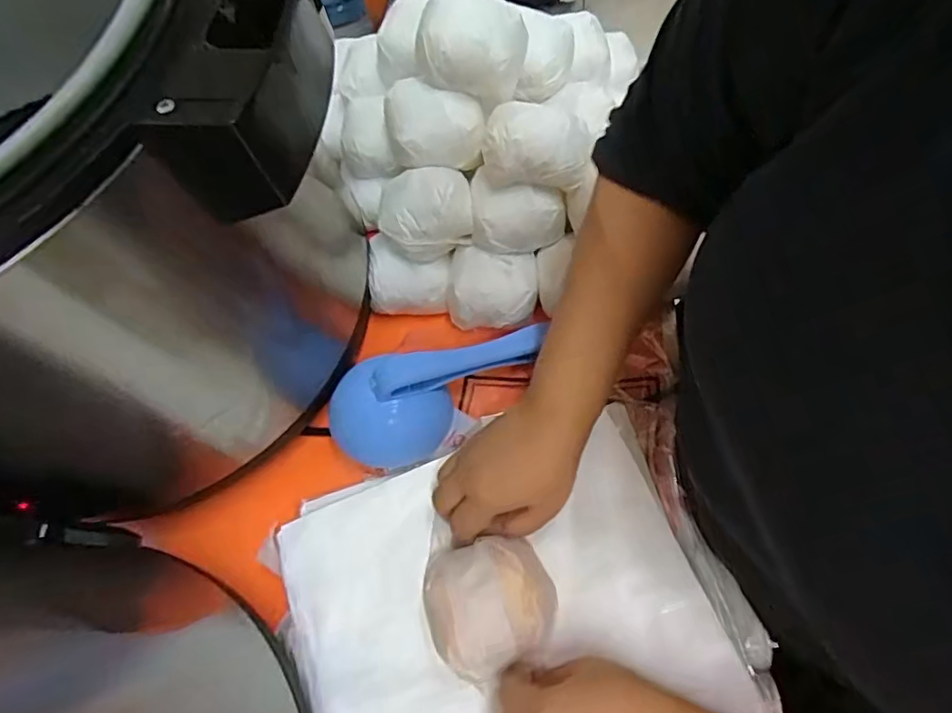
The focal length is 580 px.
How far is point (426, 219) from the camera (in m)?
0.469
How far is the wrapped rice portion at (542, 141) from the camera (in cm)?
47.4
